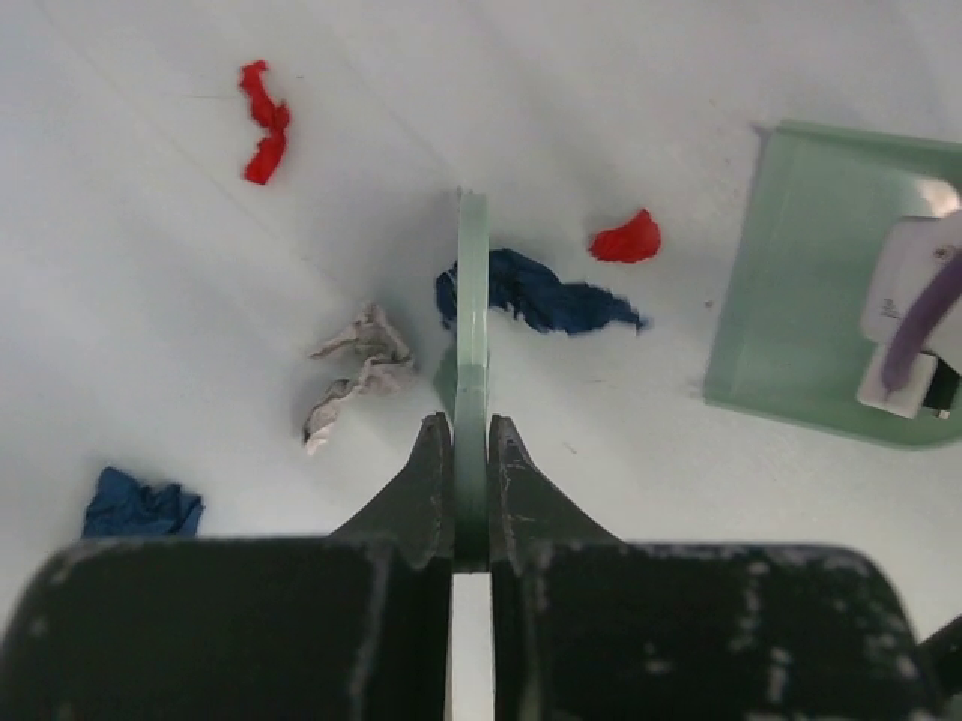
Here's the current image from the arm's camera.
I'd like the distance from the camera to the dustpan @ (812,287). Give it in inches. Looks like 12.0 in.
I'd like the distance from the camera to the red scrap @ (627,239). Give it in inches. Looks like 11.6 in.
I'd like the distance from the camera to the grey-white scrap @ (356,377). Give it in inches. Looks like 11.9 in.
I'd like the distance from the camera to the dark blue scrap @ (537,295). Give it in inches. Looks like 11.6 in.
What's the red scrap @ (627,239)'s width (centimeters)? I'd estimate 2.0 cm.
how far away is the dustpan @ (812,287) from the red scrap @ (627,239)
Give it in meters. 0.102 m
